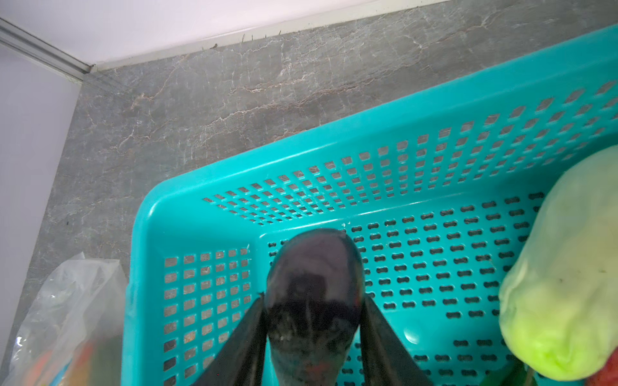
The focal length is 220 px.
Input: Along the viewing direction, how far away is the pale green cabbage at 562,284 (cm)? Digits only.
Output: 11.6
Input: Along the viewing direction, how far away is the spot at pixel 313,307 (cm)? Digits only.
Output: 7.5
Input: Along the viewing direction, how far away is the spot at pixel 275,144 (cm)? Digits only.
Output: 12.8
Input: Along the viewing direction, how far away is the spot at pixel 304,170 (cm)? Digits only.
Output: 13.5
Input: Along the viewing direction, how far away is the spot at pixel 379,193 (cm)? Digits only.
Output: 17.4
